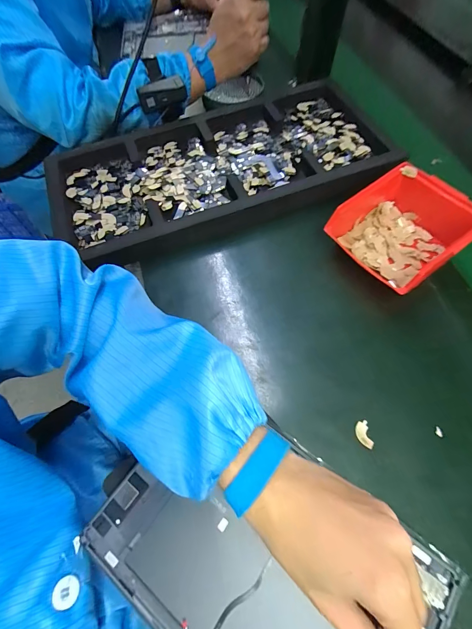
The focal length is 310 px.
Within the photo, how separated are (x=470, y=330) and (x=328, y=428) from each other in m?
0.195

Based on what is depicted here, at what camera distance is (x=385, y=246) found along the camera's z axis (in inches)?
15.51

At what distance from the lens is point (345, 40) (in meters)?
0.471

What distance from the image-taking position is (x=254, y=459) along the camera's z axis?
0.722 feet

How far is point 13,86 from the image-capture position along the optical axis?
0.427 m

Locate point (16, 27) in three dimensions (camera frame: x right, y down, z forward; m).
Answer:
(-0.285, -0.373, 0.400)

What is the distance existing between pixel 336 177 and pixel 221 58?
27.3 cm

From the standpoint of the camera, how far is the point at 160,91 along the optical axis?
1.478ft

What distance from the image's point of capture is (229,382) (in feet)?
0.789

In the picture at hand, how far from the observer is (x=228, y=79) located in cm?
51.5

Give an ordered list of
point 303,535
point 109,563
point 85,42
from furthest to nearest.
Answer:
1. point 85,42
2. point 109,563
3. point 303,535

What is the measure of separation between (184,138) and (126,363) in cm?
41.2

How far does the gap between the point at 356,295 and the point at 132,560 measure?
343mm

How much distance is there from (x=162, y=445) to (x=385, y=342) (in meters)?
0.259

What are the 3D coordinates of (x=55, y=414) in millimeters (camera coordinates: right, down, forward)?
(-250, 138, 437)

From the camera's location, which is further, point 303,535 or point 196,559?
point 196,559

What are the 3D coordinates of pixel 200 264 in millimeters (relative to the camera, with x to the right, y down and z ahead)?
(-46, -66, 407)

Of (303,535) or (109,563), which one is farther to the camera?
(109,563)

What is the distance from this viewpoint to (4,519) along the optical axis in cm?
22.1

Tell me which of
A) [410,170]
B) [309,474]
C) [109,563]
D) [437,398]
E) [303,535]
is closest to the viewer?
[303,535]

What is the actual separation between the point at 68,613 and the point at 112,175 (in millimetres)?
493

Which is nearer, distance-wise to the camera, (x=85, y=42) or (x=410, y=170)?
(x=410, y=170)

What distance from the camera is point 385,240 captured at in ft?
1.304
